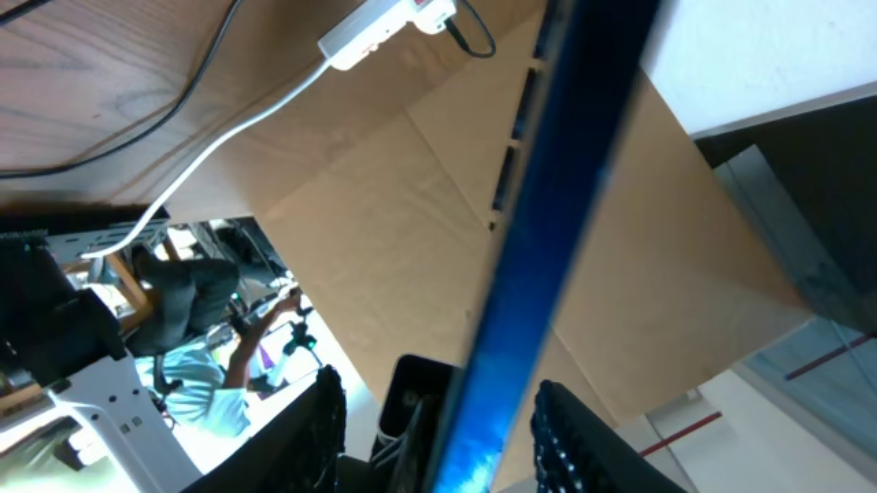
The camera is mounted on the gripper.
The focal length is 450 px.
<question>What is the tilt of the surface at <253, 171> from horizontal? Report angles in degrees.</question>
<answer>0</answer>
